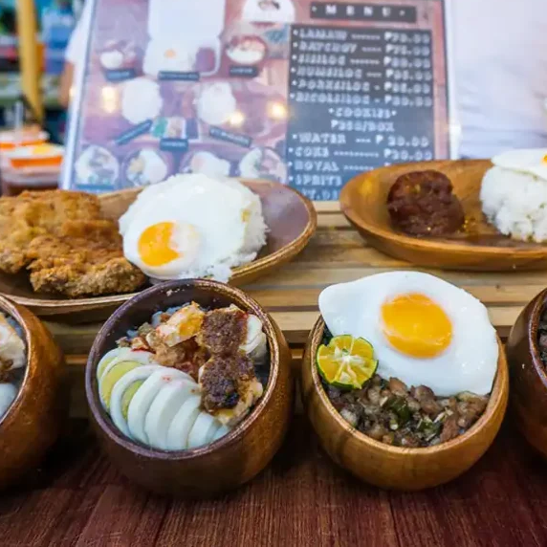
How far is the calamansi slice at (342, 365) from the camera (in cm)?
31.0
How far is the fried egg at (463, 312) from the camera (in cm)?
32.7
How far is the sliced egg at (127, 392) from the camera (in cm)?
29.8
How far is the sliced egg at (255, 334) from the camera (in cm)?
31.5
